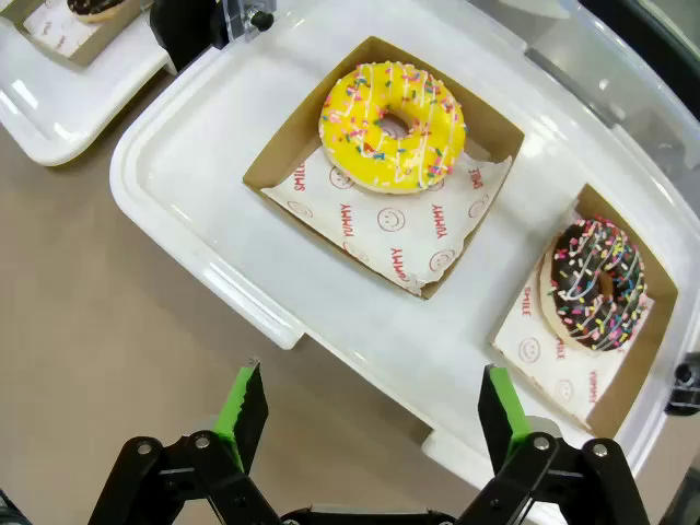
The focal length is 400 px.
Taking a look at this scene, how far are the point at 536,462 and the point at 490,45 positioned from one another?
1.037 ft

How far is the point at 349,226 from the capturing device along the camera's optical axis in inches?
9.86

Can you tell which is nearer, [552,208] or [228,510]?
[228,510]

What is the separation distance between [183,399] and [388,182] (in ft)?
0.622

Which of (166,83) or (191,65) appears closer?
(191,65)

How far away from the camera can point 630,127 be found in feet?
0.876

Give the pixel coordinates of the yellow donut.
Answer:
[393,125]

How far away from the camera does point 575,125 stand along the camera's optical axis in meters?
0.282

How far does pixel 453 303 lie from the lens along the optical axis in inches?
9.87

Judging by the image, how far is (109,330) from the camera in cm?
23.3

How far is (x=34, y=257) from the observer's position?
0.764 feet

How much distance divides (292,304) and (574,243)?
0.612 ft

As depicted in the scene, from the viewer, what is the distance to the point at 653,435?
23.4cm

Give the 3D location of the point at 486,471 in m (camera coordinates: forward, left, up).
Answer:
(0.219, -0.087, -0.128)

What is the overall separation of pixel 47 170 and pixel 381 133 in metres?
0.259

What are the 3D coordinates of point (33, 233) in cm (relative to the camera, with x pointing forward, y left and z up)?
(23.5, 24.4, 2.9)

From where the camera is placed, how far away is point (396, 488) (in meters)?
0.237
